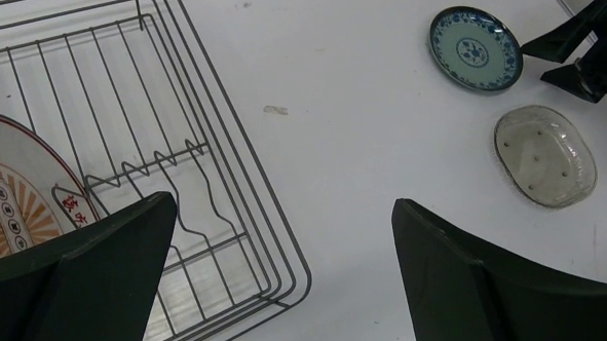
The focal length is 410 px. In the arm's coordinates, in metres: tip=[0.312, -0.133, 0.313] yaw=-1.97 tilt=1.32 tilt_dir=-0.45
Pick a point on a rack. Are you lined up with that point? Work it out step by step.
Rack: pixel (88, 52)
Spot straight below the gripper: (236, 292)
Gap right in the picture ≈ -0.199 m
Gap up in the picture ≈ 0.270 m
Picture right, in the arm's axes = (cos(yaw), sin(yaw)) = (cos(-1.97), sin(-1.97)) = (-0.389, -0.921)
Picture up, in the arm's axes = (-sin(yaw), cos(yaw)) = (0.921, -0.389)
Move = gap right × picture right + gap up × picture up = -0.199 × (-0.389, -0.921) + 0.270 × (0.921, -0.389) = (0.326, 0.078) m
Target = tip + move = (0.312, -0.133) + (0.326, 0.078) = (0.638, -0.055) m
Length of the move = √(0.326² + 0.078²) = 0.335 m
Lined up (within 0.02 m)? 0.335 ≥ 0.02, so no
